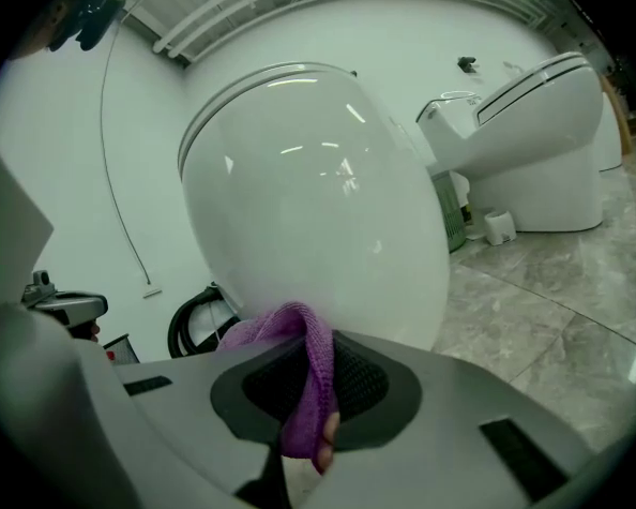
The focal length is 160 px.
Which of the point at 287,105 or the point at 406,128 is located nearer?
the point at 287,105

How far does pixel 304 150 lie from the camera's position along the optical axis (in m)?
0.100

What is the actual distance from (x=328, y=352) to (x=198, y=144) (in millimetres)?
204

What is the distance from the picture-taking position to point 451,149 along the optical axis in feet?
1.584

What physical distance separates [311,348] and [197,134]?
205mm

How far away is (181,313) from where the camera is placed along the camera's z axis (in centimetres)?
50.8

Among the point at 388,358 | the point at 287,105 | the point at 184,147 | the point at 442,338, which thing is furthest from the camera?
the point at 442,338

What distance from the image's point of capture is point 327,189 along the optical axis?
0.107 meters

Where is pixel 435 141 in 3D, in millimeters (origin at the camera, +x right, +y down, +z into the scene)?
(536, -509, 547)

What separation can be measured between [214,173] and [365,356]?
0.557 feet

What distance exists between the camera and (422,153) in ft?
2.469

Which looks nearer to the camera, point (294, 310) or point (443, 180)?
point (294, 310)

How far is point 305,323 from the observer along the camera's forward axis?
10.2 cm

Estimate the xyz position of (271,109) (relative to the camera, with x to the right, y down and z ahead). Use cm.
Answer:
(-3.5, -10.7, 9.3)

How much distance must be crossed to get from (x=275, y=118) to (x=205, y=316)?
0.781m

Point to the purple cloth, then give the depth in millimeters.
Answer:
(318, 378), 89 millimeters

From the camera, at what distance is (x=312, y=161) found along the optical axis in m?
0.102

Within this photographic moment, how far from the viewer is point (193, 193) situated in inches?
5.28

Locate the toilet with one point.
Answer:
(317, 209)
